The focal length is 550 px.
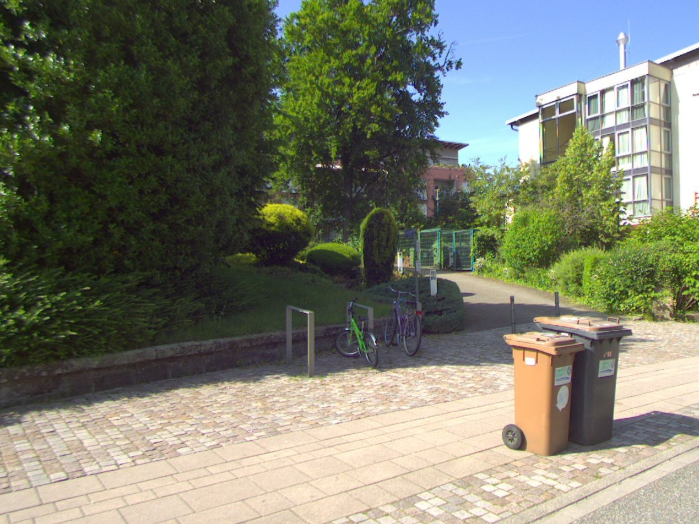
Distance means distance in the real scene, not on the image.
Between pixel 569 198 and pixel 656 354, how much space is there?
15663 mm

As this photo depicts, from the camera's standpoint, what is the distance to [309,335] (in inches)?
362

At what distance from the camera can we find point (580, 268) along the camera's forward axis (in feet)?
58.9

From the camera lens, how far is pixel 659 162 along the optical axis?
33.5m

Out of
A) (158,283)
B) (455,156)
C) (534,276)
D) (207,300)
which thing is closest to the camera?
(158,283)

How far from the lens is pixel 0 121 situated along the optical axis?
6.79 meters

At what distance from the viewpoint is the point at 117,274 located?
306 inches

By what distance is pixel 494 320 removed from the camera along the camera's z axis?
13731 millimetres

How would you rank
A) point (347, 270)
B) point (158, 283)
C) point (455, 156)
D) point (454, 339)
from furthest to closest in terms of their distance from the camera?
point (455, 156) > point (347, 270) > point (454, 339) > point (158, 283)

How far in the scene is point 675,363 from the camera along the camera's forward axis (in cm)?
824

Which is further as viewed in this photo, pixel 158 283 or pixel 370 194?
pixel 370 194

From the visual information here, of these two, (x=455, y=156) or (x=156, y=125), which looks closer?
(x=156, y=125)

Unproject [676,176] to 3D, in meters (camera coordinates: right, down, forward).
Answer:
(20.45, -5.15, 32.76)

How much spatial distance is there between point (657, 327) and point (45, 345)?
12.2 meters

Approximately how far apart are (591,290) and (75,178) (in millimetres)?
15284

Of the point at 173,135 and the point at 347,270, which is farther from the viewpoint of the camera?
the point at 347,270

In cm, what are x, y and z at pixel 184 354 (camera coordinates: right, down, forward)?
(-221, 121, 757)

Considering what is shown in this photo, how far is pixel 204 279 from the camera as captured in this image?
9.84 meters

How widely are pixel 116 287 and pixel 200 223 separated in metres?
1.89

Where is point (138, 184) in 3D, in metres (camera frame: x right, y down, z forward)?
(-2.79, -1.00, 7.52)

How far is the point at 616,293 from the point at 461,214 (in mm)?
19249

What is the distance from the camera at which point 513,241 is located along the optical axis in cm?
2291

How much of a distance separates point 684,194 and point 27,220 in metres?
35.5
